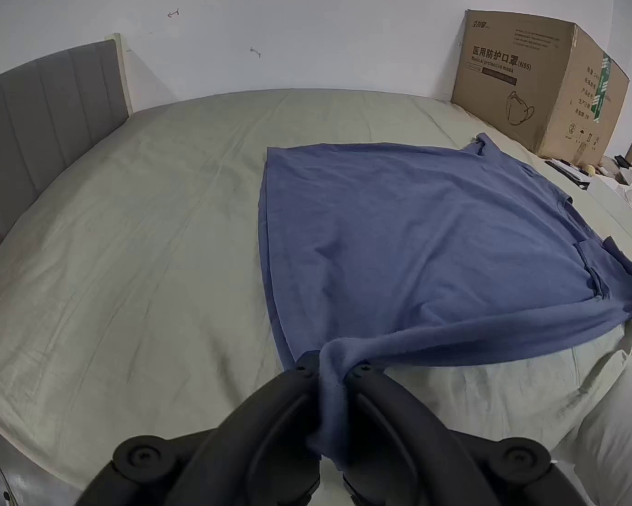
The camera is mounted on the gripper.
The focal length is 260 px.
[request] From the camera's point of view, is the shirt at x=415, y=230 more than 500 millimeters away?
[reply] no
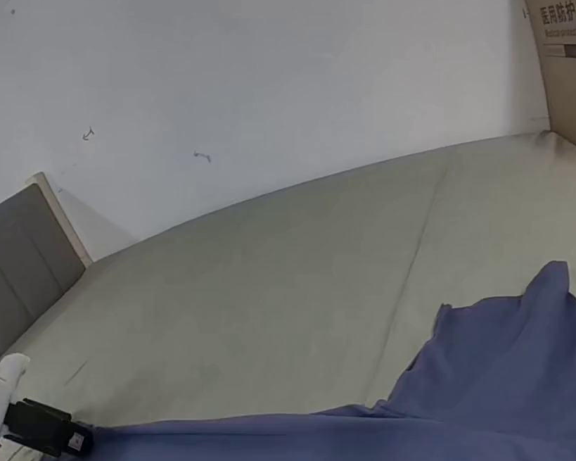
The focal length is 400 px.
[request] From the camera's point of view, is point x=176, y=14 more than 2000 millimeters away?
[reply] no
